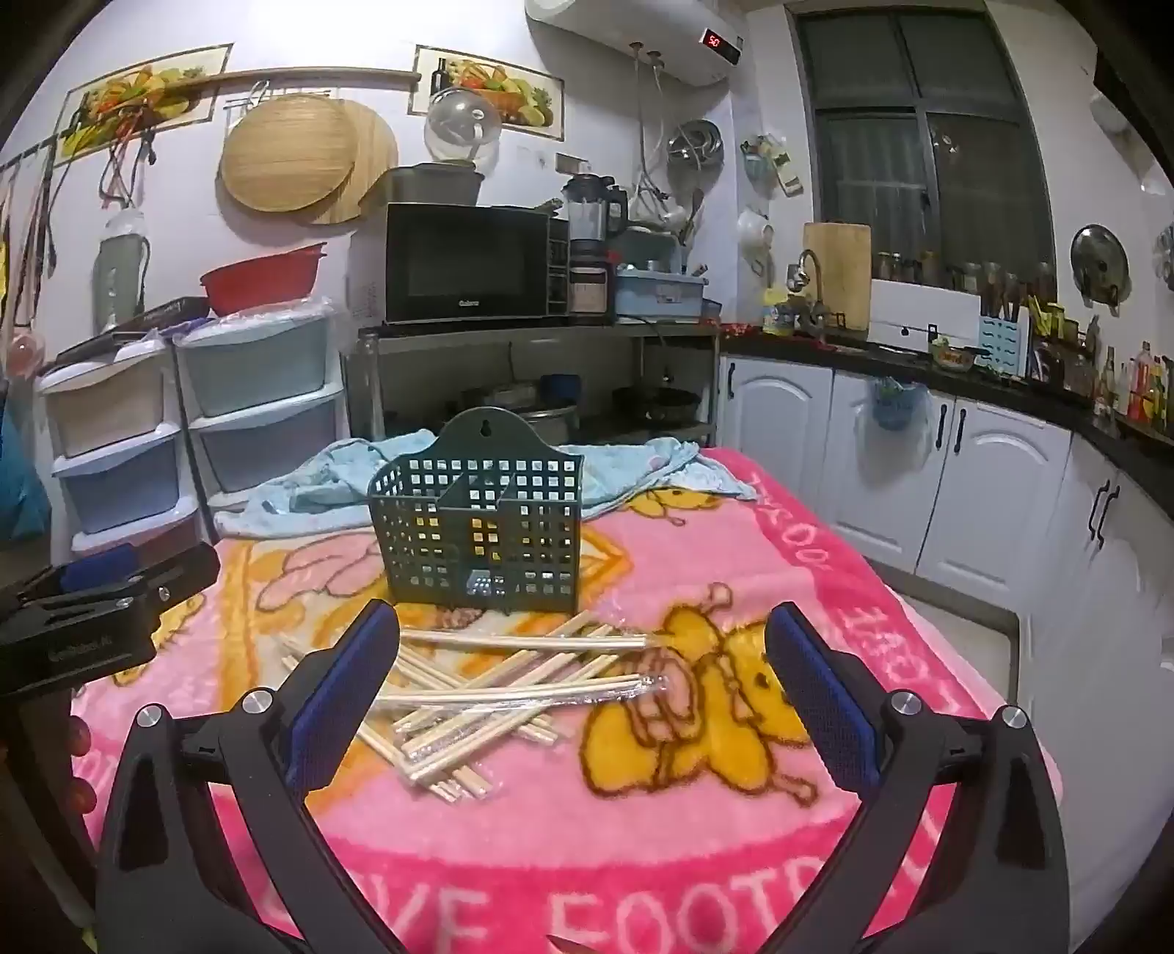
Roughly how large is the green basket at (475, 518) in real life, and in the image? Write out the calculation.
Actual size ≈ 17.4 cm
Edges: (472, 607), (477, 408)
Apparent size = sqrt((477 - 472)^2 + (607 - 408)^2) = 199 px
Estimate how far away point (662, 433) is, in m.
1.45
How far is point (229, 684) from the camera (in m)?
0.25
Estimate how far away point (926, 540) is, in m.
1.08
